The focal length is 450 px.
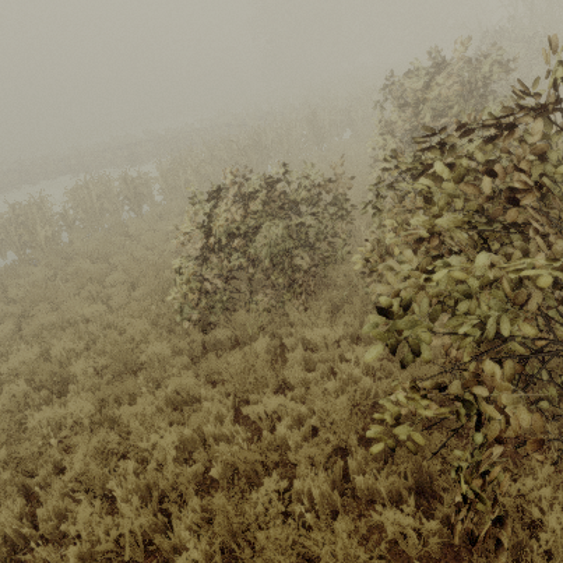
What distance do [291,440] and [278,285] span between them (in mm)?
3688

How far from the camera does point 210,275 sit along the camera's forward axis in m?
7.62

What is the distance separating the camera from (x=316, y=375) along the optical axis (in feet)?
20.8

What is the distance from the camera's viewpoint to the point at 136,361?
7.61 meters

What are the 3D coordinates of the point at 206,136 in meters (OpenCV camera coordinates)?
(-4.76, -9.27, 27.34)

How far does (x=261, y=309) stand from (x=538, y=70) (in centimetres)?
1584

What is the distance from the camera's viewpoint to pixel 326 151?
58.7 ft

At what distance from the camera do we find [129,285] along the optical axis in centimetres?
1022

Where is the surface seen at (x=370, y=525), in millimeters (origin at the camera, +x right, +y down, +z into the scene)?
(854, 2295, 4556)

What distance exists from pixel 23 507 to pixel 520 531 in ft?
17.0

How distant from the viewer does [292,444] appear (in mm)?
4908

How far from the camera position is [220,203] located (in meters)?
7.31

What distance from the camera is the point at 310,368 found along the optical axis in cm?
671

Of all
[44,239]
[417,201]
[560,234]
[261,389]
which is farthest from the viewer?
[44,239]

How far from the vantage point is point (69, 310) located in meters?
9.66

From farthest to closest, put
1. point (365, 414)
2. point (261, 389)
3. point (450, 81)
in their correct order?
point (450, 81) > point (261, 389) > point (365, 414)

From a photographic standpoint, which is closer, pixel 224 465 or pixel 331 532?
pixel 331 532

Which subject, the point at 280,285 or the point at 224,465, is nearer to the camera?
the point at 224,465

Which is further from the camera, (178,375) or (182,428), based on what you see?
(178,375)

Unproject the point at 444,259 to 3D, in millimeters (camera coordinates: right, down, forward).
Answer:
(1255, -190, 3432)

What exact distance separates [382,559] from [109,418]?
4.06 metres

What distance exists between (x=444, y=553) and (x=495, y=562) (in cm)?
50
